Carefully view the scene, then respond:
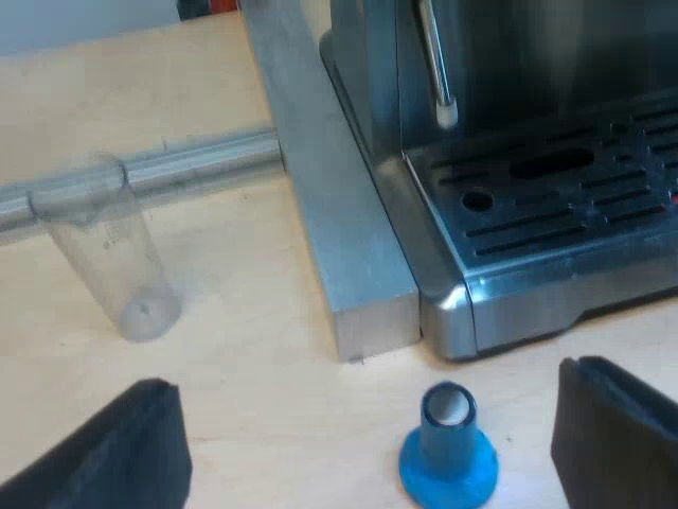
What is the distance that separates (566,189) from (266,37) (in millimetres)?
298

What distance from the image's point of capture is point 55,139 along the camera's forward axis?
0.57 metres

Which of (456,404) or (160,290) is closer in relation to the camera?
(456,404)

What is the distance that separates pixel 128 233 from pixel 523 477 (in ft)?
0.81

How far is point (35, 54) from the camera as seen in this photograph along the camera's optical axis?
26.62 inches

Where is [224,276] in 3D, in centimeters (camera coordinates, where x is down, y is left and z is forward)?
(0.4, 8.6, 44.7)

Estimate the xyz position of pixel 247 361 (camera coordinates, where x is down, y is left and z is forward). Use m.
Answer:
(0.056, 0.062, 0.399)

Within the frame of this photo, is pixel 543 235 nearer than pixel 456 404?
No

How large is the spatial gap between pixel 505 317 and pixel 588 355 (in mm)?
70

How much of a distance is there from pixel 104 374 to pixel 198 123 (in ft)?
0.84

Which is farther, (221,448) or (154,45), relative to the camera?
(154,45)

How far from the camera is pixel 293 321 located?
0.41 m

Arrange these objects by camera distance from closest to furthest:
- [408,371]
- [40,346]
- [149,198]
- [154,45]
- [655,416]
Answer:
[655,416] < [408,371] < [40,346] < [149,198] < [154,45]

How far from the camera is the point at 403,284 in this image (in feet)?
1.18

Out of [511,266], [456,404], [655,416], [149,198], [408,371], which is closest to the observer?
[655,416]

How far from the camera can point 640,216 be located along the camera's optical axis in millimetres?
372

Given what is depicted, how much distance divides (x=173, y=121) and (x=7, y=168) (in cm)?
14.3

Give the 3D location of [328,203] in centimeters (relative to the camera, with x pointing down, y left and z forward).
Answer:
(-4.3, 1.2, 41.0)

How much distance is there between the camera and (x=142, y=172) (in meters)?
0.49

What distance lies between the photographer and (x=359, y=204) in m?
0.41

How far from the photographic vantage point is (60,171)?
1.187 ft

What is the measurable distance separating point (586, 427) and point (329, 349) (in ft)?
0.98

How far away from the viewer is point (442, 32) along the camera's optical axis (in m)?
0.38
